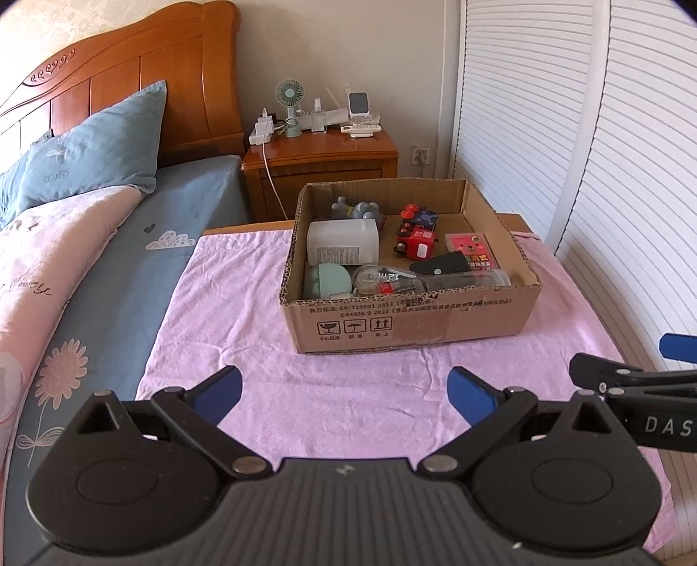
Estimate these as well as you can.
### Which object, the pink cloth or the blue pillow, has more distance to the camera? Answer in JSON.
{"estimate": "blue pillow"}

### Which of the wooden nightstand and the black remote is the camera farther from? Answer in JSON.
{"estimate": "wooden nightstand"}

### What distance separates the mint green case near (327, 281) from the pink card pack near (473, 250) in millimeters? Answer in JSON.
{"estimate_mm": 189}

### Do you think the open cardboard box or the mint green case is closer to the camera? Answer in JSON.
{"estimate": "open cardboard box"}

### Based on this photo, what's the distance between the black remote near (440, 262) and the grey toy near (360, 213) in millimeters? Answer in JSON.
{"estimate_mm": 125}

